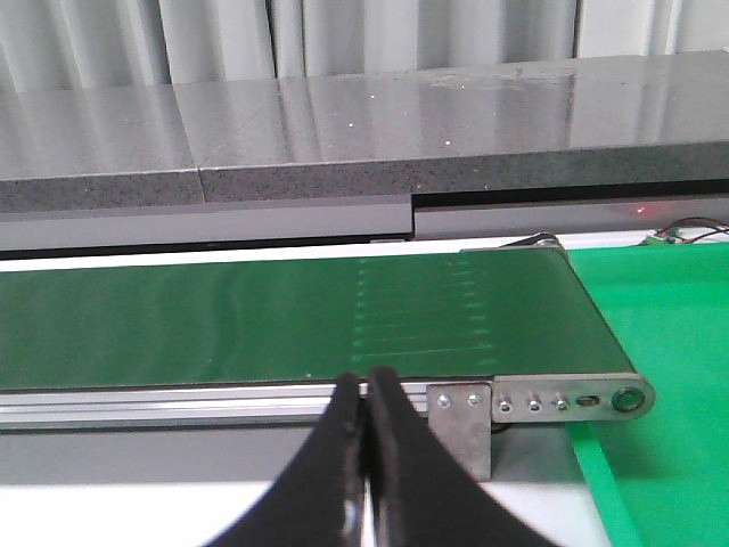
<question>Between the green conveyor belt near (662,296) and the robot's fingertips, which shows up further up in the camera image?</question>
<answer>The green conveyor belt near (662,296).</answer>
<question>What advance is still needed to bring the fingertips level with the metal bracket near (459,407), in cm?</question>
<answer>15.2 cm.</answer>
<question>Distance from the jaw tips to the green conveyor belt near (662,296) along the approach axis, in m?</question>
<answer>0.333 m.</answer>
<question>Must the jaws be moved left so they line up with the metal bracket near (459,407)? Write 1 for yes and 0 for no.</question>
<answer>0</answer>
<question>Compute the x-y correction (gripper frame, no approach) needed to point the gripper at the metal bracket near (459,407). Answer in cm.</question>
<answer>Right by 4.8 cm, down by 10.5 cm.</answer>
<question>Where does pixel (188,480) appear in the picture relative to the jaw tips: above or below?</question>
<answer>Below.</answer>
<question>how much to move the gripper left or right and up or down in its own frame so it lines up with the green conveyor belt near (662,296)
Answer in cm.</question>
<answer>Right by 24.5 cm, down by 12.2 cm.</answer>
